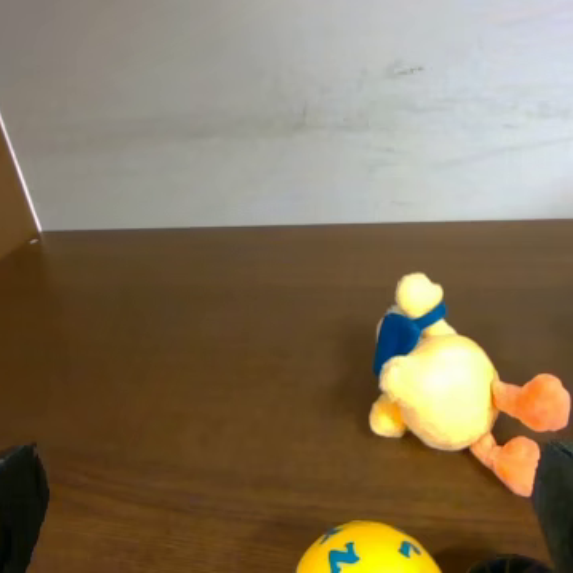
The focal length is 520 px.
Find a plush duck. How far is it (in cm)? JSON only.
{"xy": [442, 399], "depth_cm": 29.0}
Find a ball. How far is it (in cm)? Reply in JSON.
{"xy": [364, 548], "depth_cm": 19.9}
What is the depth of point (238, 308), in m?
0.50
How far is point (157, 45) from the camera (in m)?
0.58
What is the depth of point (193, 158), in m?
0.64
